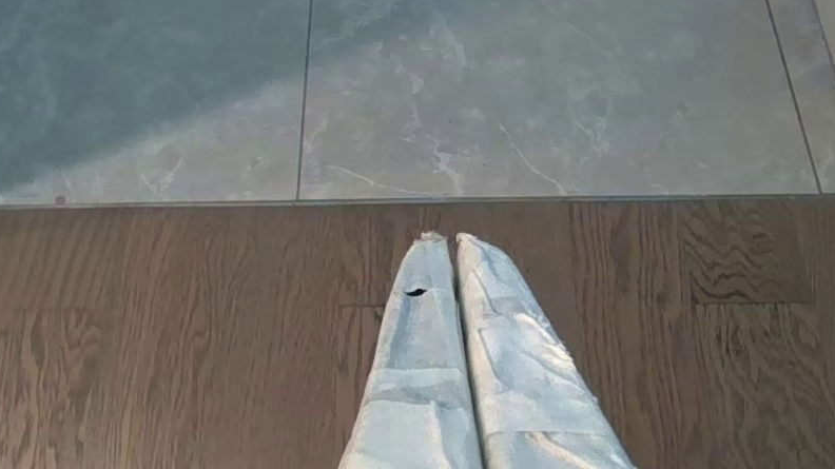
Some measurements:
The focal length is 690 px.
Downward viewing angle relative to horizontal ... 62°
